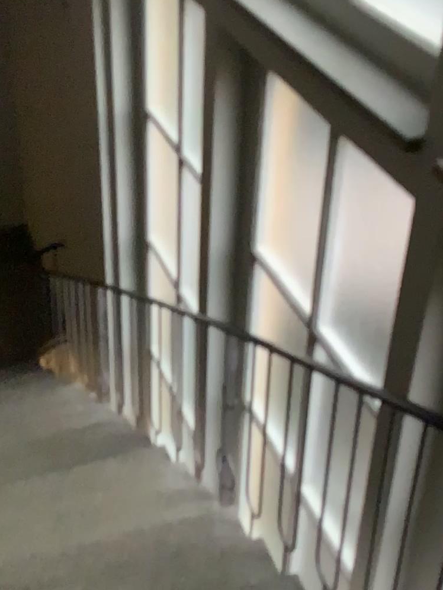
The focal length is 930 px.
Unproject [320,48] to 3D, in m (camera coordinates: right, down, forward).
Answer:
(0.31, -0.77, 2.91)

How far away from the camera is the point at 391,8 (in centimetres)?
266

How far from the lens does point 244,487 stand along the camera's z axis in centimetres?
366

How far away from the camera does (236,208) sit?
4090 millimetres

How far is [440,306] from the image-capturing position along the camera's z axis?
2.52 metres

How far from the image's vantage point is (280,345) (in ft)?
12.6

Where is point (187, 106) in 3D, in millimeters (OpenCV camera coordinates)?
(-172, -943, 4638)

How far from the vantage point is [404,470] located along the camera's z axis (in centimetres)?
264

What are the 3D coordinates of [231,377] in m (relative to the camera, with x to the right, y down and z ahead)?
(0.04, 0.34, 3.84)

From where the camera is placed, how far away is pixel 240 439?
364 cm

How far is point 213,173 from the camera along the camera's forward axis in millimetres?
4237

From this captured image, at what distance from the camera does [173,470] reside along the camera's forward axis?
4.48m
